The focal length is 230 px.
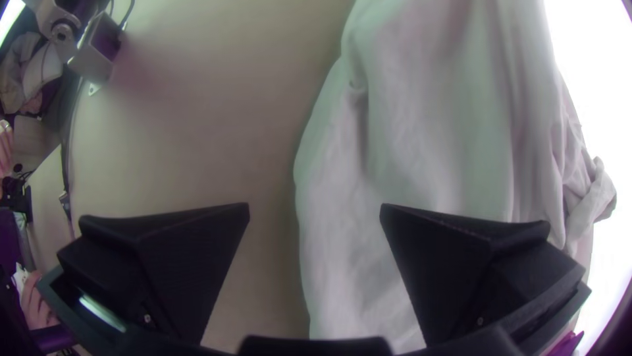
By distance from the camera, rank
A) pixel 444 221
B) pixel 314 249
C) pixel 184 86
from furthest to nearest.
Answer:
1. pixel 184 86
2. pixel 314 249
3. pixel 444 221

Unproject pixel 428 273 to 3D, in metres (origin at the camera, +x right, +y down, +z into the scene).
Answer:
(0.041, 0.045, 0.067)

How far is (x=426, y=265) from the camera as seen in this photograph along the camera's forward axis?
0.068m

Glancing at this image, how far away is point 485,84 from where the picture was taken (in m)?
0.162

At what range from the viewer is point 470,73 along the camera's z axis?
0.547 feet

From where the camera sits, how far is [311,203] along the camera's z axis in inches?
5.55

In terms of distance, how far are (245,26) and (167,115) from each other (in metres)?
0.112

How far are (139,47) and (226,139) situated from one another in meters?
0.190

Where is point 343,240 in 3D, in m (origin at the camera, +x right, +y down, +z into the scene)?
(0.017, 0.057, 0.136)

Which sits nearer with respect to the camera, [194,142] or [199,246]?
[199,246]

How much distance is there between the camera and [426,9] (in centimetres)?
18.5

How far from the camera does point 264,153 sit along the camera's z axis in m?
0.161

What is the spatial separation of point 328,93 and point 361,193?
0.075 metres

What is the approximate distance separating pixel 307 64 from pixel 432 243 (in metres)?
0.159

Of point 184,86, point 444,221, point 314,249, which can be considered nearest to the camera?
point 444,221

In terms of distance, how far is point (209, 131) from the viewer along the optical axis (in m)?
0.165

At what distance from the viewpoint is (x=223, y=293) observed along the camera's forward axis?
0.138 metres

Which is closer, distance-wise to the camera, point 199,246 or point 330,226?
point 199,246

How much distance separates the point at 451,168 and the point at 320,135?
100 millimetres

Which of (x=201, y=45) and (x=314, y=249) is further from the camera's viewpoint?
(x=201, y=45)

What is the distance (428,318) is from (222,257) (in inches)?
3.43

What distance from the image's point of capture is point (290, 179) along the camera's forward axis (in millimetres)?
157

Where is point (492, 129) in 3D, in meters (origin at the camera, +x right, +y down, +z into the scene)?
(0.152, -0.019, 0.151)
